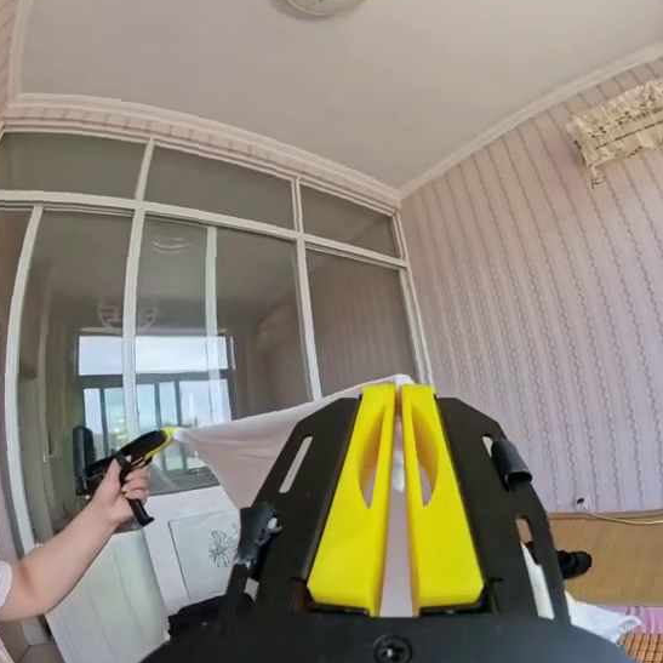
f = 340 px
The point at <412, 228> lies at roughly 254.6 centimetres from the camera.
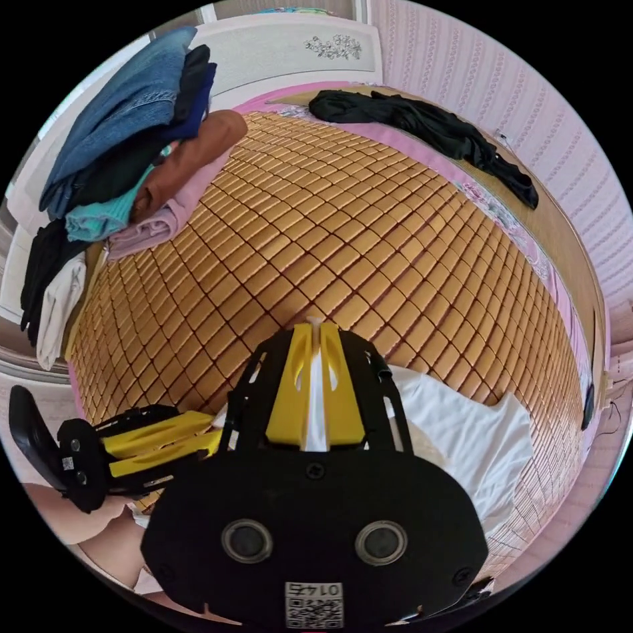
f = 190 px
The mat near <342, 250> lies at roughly 19.3 centimetres from the camera.
